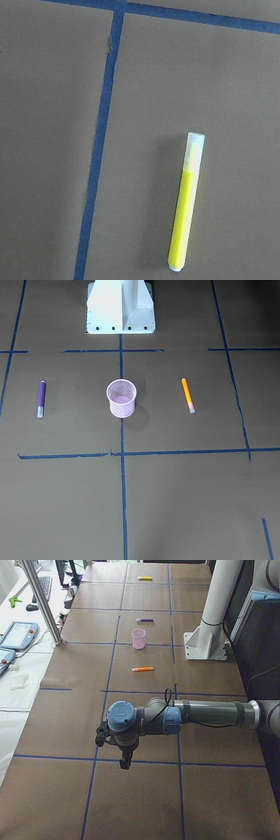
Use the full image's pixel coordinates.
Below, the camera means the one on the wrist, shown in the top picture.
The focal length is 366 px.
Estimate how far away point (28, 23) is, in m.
0.356
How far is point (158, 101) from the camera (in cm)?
35.3
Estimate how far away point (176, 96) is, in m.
0.352
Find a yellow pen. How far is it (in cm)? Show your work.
Pixel: (185, 202)
Edge pixels: (174, 270), (196, 134)
Size in the image = sqrt((196 - 174)**2 + (270 - 134)**2) = 138 px
Actual size ~ 13.3 cm
Depth = focal length * actual size / size in the image = 366 * 13.3 / 138 = 35.3 cm
